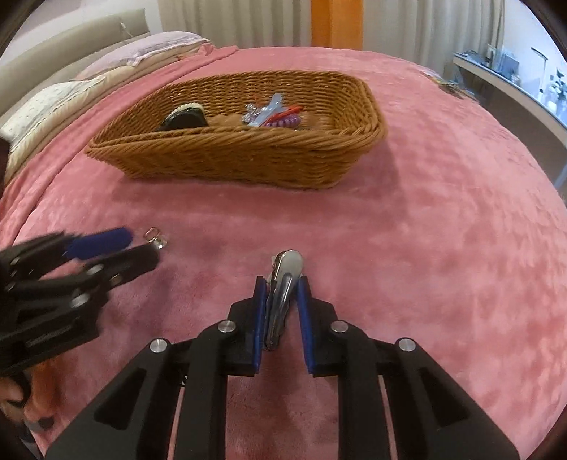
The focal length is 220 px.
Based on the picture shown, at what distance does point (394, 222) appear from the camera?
14.8 centimetres

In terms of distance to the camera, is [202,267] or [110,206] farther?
[110,206]

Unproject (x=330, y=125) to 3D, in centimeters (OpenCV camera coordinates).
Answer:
(5.3, -11.8, 22.7)

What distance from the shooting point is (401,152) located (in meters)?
0.20

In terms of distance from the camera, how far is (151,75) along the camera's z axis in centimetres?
60.7

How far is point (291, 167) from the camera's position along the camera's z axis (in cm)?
14.7

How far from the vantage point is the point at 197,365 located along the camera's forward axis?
0.06 meters

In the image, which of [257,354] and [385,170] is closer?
[257,354]

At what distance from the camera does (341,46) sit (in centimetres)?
126.7

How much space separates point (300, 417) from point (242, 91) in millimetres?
325

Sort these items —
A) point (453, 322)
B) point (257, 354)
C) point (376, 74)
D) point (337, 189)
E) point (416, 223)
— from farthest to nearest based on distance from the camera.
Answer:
point (376, 74), point (337, 189), point (416, 223), point (453, 322), point (257, 354)

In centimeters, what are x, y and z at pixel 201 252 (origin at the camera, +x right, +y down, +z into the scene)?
(-5.4, 1.5, 14.1)

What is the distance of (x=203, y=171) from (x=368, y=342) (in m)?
0.17

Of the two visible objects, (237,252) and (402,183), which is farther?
(402,183)

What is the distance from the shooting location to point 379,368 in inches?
2.42

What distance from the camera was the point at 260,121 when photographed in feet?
0.61

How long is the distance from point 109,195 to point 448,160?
1.276 feet

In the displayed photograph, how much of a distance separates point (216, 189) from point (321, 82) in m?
0.18

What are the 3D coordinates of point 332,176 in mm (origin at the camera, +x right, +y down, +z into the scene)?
(34, -38, 152)

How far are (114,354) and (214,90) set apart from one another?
313mm

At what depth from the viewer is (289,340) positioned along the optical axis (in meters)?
0.10

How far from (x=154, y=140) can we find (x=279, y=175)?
0.10 m

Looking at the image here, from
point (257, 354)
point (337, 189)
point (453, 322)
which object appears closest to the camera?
point (257, 354)
